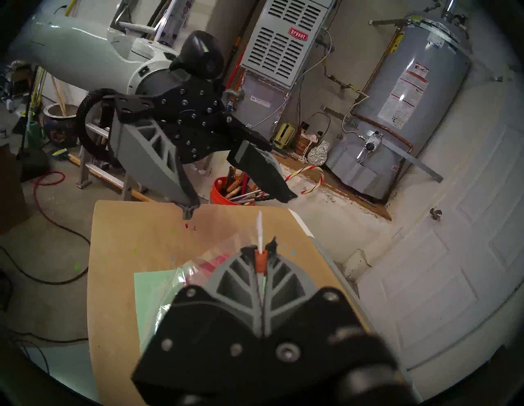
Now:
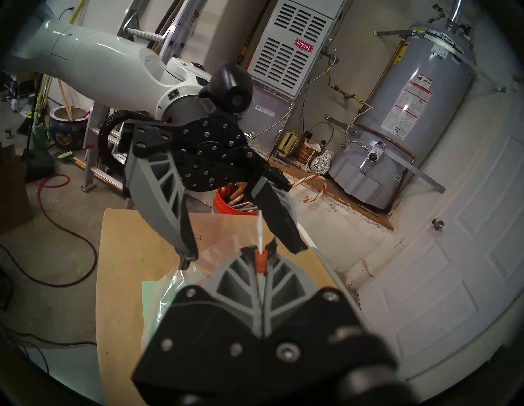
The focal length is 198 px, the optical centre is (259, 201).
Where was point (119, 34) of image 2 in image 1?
[111, 27]
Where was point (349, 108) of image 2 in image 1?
[346, 98]
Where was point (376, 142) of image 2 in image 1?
[373, 132]
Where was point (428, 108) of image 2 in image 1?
[425, 97]
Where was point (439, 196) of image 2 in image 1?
[437, 185]
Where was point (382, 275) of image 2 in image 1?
[381, 265]
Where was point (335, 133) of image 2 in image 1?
[332, 124]
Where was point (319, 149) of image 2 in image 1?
[315, 140]
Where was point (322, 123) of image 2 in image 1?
[318, 113]
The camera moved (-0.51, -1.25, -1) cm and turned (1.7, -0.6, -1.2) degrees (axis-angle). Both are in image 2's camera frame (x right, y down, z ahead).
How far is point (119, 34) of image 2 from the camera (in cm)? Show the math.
In image 1: (111, 27)
Lens distortion: too large to triangulate
Depth ≈ 84.3 cm
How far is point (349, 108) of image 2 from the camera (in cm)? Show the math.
In image 1: (346, 98)
Lens distortion: too large to triangulate
Depth ≈ 175.1 cm
